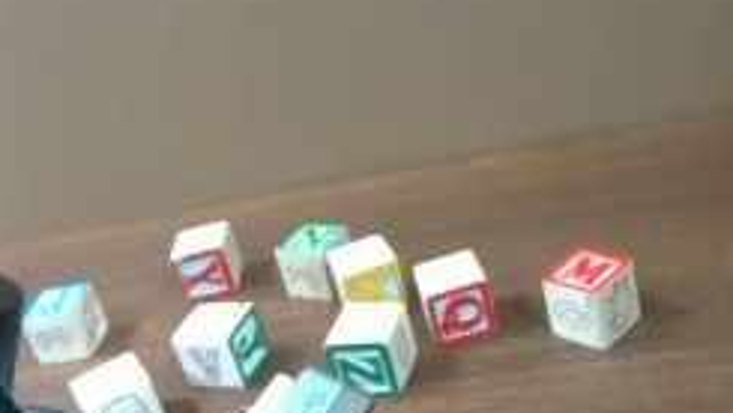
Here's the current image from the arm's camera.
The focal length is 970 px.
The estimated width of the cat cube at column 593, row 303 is 4.0 cm.
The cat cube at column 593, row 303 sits 41.9 cm from the camera.
